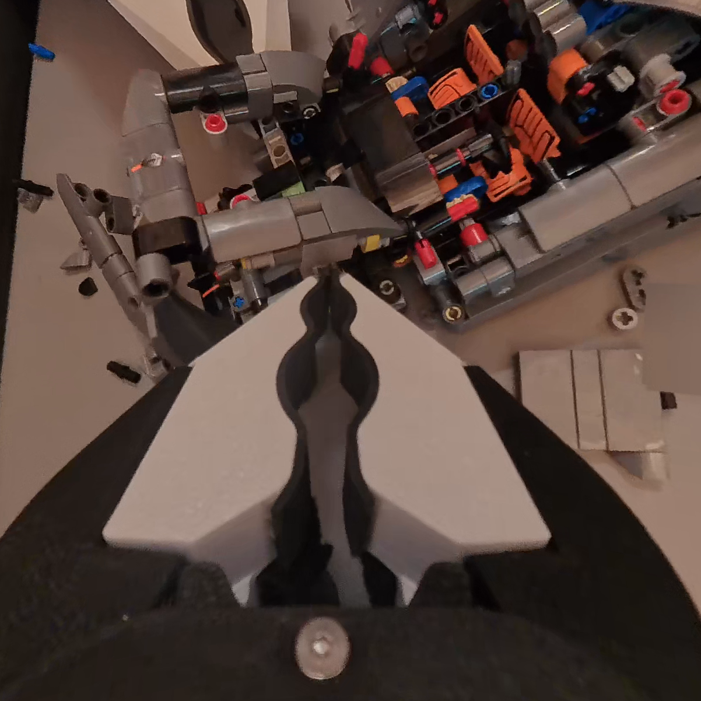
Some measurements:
**how far away is the grey curved panel @ x=290, y=227 from the camera in this shot**
~12.5 centimetres

**Less than 10 centimetres between the lens and the spot at x=340, y=91?**
No

**What's the length of the vector from the grey curved panel @ x=290, y=227 to the flat grey tiled panel @ x=589, y=396?**
~10.9 centimetres

**The spot at x=25, y=311 from the spot at x=561, y=316, distance?**
~24.7 centimetres

**Work out whether the flat grey tiled panel @ x=589, y=396 or the spot at x=355, y=480 is the more distant one.**
The flat grey tiled panel @ x=589, y=396

**Which has the lower depth value, the spot at x=561, y=316 or the spot at x=20, y=553?**
The spot at x=20, y=553

**Tell me the distance between the spot at x=20, y=553 and the spot at x=340, y=91.**
~15.6 centimetres

**Which of the spot at x=239, y=544 and the spot at x=25, y=311 is the camera farther from?**
The spot at x=25, y=311

